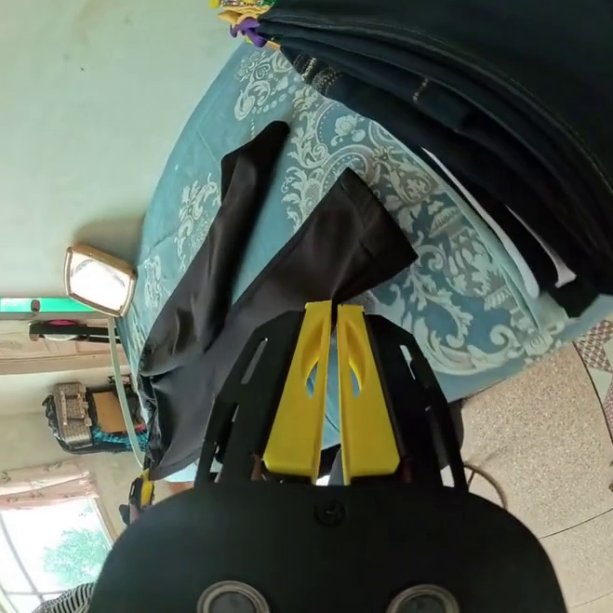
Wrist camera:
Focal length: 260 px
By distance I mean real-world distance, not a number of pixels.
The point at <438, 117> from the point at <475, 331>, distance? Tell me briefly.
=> The distance is about 0.179 m.
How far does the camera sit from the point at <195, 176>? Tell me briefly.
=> It's about 0.637 m away.
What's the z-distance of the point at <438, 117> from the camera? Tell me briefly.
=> Approximately 0.108 m.
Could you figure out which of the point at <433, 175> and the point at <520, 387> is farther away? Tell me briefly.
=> That would be the point at <520, 387>.
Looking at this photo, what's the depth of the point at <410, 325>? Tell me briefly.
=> The point at <410, 325> sits about 0.248 m away.
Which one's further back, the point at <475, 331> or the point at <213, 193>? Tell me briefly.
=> The point at <213, 193> is further.
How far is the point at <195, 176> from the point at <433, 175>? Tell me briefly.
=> approx 0.639 m
